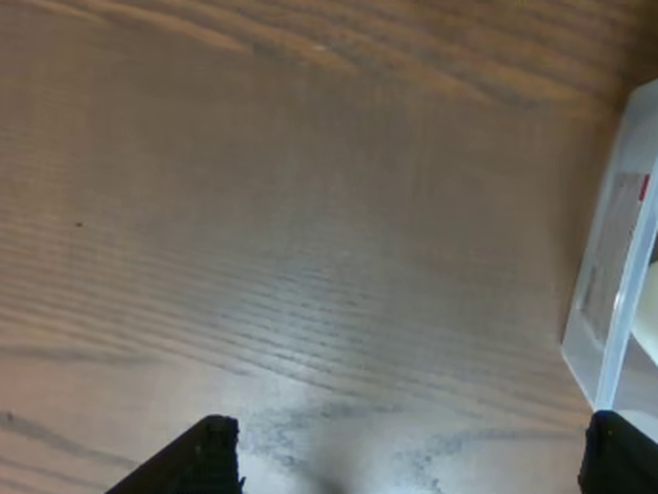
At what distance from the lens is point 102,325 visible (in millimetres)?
373

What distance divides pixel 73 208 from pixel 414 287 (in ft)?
0.646

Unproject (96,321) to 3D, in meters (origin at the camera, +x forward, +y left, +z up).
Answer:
(0.373, 0.132, -0.042)

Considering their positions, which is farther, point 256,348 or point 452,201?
point 256,348

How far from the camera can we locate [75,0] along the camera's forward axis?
0.345 metres

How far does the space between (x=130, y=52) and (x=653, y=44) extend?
287 millimetres

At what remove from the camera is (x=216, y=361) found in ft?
1.216

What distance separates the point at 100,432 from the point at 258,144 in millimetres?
194

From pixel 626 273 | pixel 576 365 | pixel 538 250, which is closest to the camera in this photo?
pixel 626 273

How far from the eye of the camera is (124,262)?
36.6 cm

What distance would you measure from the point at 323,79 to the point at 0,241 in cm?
20.4

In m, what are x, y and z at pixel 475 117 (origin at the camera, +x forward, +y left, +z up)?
(0.335, -0.082, 0.072)

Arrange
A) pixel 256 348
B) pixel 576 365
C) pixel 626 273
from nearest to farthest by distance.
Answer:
pixel 626 273
pixel 576 365
pixel 256 348

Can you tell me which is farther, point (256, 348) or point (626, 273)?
point (256, 348)

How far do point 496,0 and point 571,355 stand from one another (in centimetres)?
20.1

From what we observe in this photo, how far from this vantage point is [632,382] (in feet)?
1.142

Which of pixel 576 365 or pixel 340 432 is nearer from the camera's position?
pixel 576 365

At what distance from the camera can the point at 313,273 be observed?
35.8 cm

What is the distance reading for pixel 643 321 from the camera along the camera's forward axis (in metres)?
0.291

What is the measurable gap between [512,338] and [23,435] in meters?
0.293

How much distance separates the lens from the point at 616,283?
25.8cm

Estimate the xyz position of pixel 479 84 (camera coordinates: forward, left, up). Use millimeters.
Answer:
(333, -83, 90)

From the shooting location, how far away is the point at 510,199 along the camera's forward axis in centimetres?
34.1
